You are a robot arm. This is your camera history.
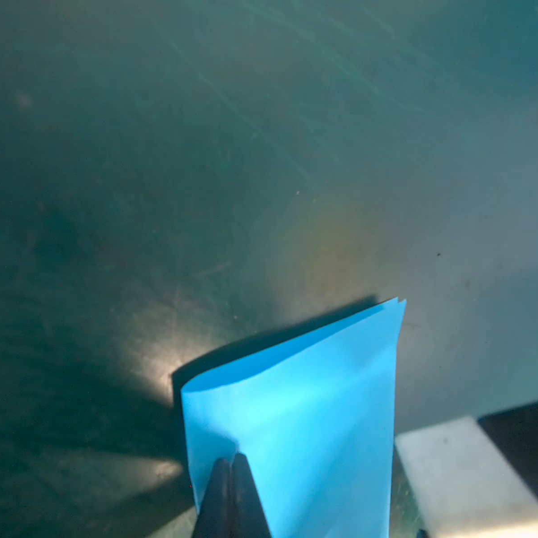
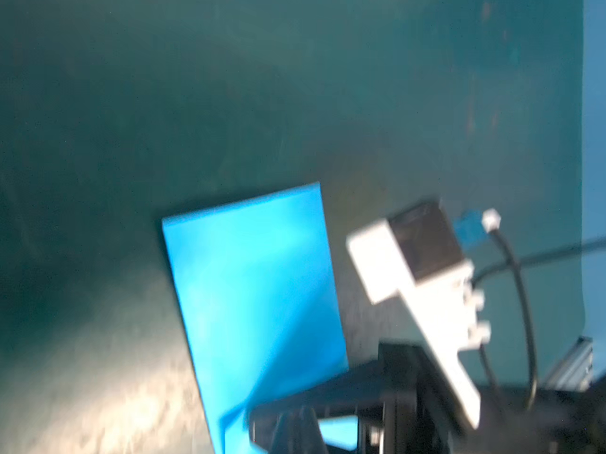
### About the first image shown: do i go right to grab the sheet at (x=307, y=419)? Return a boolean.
true

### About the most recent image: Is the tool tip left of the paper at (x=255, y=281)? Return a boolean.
false

